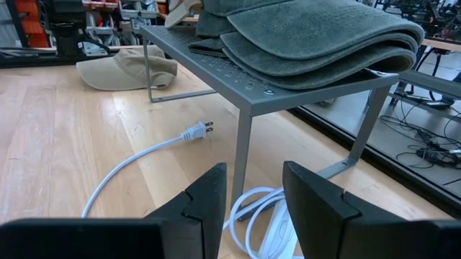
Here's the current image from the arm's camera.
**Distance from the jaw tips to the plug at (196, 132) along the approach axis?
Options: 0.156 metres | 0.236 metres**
0.236 metres

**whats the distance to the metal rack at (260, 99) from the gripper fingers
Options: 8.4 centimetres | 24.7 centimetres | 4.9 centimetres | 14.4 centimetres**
8.4 centimetres

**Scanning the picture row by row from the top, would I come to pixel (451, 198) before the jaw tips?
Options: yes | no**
no

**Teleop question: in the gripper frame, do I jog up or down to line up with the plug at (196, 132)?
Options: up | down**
down

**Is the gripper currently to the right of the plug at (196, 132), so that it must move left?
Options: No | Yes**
Yes

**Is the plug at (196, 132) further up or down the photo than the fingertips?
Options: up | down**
up

